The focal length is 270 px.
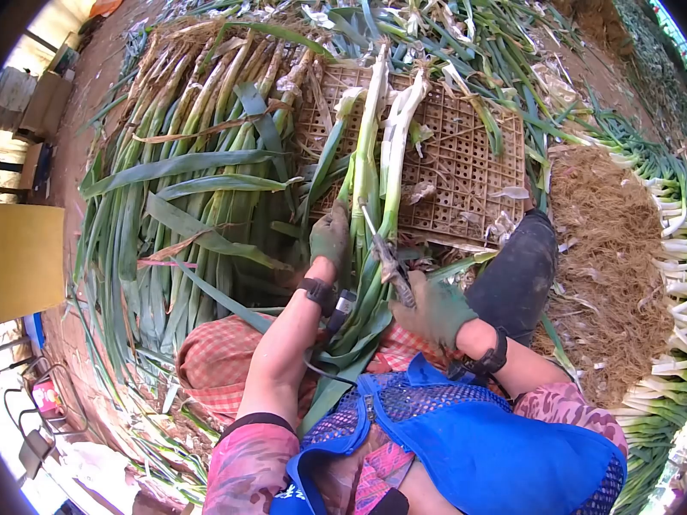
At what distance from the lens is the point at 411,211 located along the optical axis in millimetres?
562

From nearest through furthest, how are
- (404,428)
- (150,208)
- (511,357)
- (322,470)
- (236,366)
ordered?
(322,470)
(404,428)
(511,357)
(236,366)
(150,208)

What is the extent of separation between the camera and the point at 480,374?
12.78 inches

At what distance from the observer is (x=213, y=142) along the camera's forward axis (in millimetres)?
462

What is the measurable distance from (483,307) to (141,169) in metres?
0.722

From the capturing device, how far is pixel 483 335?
1.008 ft

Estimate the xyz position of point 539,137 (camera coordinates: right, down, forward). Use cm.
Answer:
(73.5, -46.5, 71.8)

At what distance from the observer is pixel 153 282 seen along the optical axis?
45.8 centimetres

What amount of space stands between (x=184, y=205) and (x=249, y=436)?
0.429 m

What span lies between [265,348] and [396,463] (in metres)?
0.236

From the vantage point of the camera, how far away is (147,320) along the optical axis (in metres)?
0.507

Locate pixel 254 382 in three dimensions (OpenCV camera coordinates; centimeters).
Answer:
(-12.1, 16.7, 31.2)

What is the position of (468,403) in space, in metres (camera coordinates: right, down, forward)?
(0.130, 0.153, 0.223)

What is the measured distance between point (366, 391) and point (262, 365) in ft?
0.485

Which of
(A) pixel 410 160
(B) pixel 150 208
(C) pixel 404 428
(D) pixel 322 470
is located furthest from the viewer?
(A) pixel 410 160

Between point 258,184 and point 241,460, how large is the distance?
1.443 ft

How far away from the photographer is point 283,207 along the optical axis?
55.8 centimetres

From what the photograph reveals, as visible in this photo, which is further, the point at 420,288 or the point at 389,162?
the point at 389,162

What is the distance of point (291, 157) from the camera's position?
53.2 cm

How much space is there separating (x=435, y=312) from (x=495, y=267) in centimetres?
21.4

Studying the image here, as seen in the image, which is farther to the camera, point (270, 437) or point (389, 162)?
point (389, 162)

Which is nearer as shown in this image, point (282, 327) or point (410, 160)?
point (282, 327)

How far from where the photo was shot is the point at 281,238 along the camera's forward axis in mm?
582
